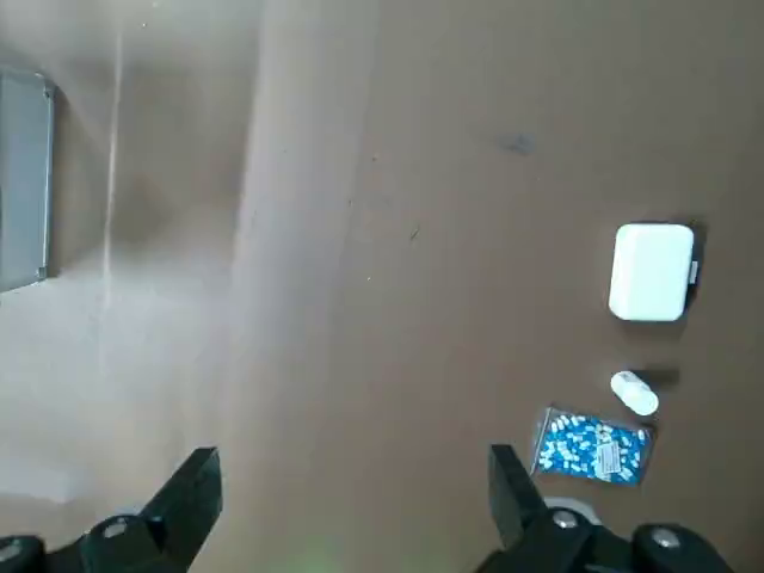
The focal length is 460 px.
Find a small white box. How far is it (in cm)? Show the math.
Location: (653, 251)
Edges: (646, 319), (657, 223)
Apparent span = √((657 − 646)² + (319 − 223)²) = 97 px
Real span ≈ 10.8 cm
Depth = focal length × real span / apparent span = 460 × 10.8 / 97 = 51.2 cm
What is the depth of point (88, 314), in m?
0.600
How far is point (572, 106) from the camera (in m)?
0.507
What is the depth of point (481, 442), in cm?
60.1
